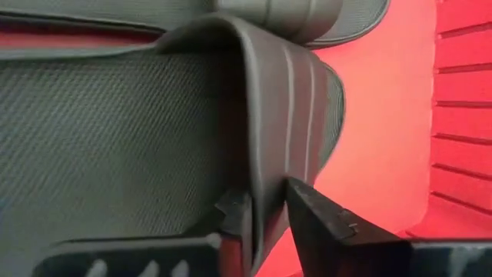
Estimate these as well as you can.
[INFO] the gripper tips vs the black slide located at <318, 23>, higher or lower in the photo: lower
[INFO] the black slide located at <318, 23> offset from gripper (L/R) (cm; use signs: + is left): -3.0
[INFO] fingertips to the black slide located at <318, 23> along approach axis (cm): 5.9
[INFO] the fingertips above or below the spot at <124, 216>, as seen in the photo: above
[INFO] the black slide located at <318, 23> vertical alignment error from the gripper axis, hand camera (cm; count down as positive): -7.0
